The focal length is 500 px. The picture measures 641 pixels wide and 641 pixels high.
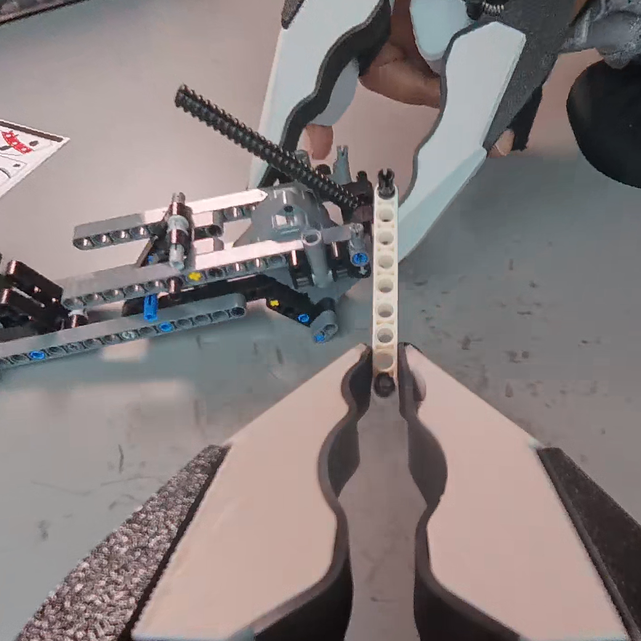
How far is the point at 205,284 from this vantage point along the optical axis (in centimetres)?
22.9

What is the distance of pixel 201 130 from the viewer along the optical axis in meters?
0.355

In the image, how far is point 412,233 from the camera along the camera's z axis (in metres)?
0.211

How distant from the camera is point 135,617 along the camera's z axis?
64 mm

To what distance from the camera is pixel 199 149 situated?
342mm

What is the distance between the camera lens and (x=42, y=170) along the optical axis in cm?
33.9

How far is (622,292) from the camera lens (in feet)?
0.769

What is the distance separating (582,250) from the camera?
0.257 metres

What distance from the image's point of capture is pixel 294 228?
0.205 m
